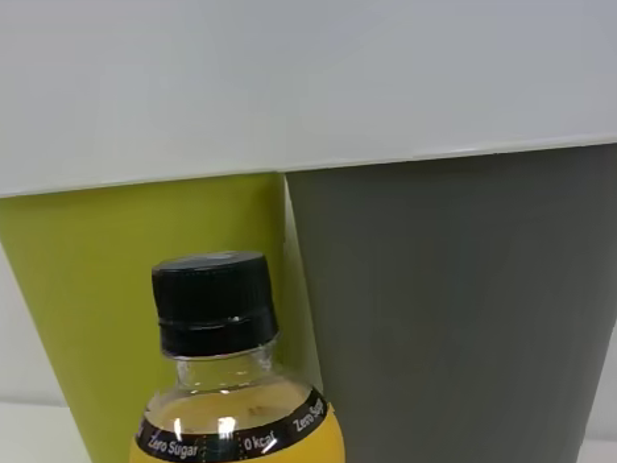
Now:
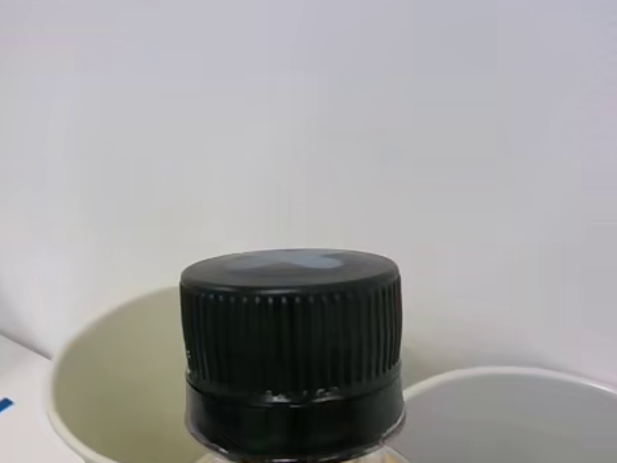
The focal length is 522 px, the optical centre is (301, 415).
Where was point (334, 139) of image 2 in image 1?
[210, 29]
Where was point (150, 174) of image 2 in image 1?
[58, 127]
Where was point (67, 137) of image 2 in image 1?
out of view
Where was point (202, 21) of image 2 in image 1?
out of view
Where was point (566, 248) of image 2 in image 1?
[402, 49]
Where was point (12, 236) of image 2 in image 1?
out of view
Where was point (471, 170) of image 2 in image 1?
[318, 14]
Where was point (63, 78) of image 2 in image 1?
out of view
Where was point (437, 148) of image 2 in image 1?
[289, 6]
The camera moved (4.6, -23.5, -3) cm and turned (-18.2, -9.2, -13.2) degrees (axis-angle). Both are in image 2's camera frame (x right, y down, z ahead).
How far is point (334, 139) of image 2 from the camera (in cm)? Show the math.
Same point in image 1: (210, 29)
Lens distortion: too large to triangulate
Estimated depth ≈ 30.5 cm
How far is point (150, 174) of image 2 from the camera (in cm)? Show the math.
Same point in image 1: (58, 127)
Lens distortion: small
With the camera's turn undone = (58, 127) rotated by (18.2, 9.2, 13.2) degrees = (207, -173)
Parallax in y = -173 − 174 = -347 px
Pixels from centre = -173 − 415 = -588 px
Depth = (focal length × move down − pixels from centre × move ahead) ÷ parallax = (522 × (-23.5) − (-588) × (-3)) ÷ (-347) = (-12267 − 1764) ÷ (-347) = -14031 ÷ (-347) = 40.4 cm
